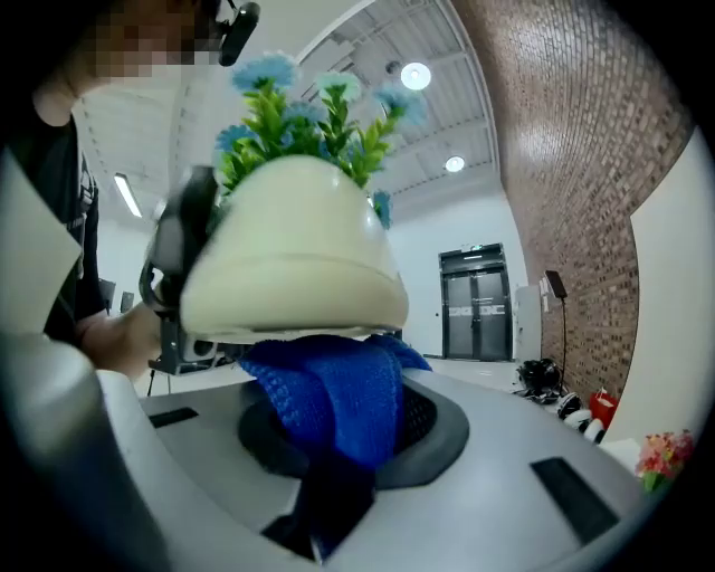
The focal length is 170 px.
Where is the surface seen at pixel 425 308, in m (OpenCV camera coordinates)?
(2.078, 0.846, 4.931)

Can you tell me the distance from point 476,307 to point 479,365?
156.5 cm

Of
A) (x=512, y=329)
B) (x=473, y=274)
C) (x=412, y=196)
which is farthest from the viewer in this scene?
(x=412, y=196)

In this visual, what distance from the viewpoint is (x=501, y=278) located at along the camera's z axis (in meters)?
3.77

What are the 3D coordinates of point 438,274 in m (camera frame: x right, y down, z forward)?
(2.475, -0.217, 4.851)

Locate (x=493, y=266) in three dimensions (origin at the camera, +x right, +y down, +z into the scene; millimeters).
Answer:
(3761, -413, 3924)

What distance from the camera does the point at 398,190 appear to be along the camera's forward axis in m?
5.93

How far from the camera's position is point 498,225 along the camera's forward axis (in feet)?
12.68

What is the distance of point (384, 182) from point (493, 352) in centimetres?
640.2

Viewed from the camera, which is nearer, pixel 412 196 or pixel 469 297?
pixel 469 297

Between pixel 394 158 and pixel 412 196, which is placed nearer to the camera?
pixel 394 158

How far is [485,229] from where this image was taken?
161.71 inches

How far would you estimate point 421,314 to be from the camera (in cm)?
495.1

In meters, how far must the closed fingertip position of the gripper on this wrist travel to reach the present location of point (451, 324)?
5.27

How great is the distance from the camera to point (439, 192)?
5105 millimetres

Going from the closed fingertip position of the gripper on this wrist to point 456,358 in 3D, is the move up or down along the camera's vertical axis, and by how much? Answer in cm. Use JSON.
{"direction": "down", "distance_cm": 213.8}

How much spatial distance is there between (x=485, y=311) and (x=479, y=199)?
11.124ft

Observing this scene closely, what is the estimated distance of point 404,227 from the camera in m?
5.80

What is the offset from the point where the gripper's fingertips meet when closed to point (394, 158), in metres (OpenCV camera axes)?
(1.128, -3.736, 4.212)

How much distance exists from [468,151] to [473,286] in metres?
4.13

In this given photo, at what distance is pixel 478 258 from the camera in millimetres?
4211

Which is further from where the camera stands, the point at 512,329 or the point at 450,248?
the point at 450,248

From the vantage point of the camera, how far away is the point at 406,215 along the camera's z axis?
5.83m

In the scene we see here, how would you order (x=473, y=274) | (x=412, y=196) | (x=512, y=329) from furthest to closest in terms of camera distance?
(x=412, y=196) → (x=473, y=274) → (x=512, y=329)

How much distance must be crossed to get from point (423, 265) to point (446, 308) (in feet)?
5.01

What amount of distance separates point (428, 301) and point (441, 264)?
47.83 inches
